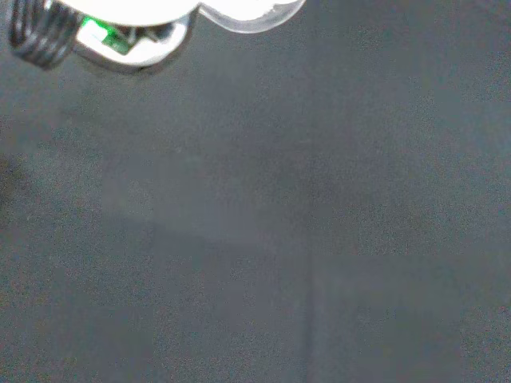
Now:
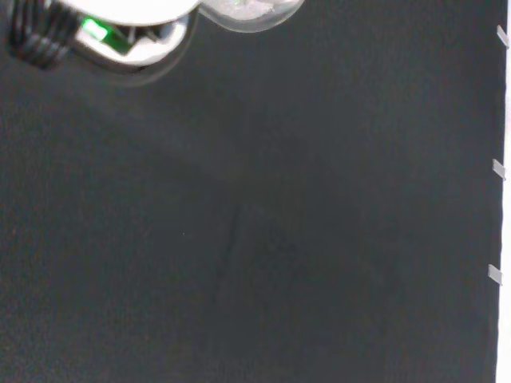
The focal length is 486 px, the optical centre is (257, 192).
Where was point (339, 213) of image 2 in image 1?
[439, 264]
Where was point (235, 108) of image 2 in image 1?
[283, 181]
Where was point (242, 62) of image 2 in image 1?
[280, 135]
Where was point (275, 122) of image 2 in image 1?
[331, 184]
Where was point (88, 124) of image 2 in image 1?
[129, 234]
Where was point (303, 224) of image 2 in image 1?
[396, 286]
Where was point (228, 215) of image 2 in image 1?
[300, 295]
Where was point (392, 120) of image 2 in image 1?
[476, 148]
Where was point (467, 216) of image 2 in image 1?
out of view
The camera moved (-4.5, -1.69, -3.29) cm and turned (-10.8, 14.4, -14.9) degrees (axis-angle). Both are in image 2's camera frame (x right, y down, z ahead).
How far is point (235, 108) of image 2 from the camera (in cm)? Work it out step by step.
In image 1: (283, 181)
Lens distortion: small
With the camera's turn undone = (283, 181) rotated by (10.8, -14.4, 14.9) degrees = (174, 78)
Parallax in x = 174 - 235 = -61 px
Pixels from centre = 174 - 257 = -83 px
Depth = (focal length · move right - pixels from centre · move ahead) / parallax = (486 · (-4.5) - (-83) · (-3.29)) / (-61) = (-2187 - 273.07) / (-61) = -2460.07 / (-61) = 40.3 cm
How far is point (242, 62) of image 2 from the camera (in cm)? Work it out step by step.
In image 1: (280, 135)
Lens distortion: small
With the camera's turn undone = (280, 135) rotated by (10.8, -14.4, 14.9) degrees = (183, 30)
Parallax in x = 183 - 242 = -59 px
Pixels from centre = 183 - 257 = -74 px
Depth = (focal length · move right - pixels from centre · move ahead) / parallax = (486 · (-4.5) - (-74) · (-3.29)) / (-59) = (-2187 - 243.46) / (-59) = -2430.46 / (-59) = 41.2 cm
